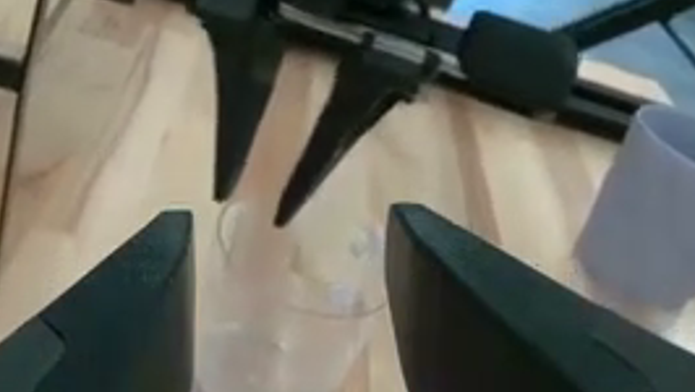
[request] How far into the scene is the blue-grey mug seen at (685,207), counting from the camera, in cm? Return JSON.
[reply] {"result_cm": 52}
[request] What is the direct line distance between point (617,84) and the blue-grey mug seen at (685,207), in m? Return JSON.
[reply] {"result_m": 0.35}
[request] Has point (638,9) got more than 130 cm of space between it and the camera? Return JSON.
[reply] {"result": false}
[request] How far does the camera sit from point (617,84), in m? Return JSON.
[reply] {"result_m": 0.85}
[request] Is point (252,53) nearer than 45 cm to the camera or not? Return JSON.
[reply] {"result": true}
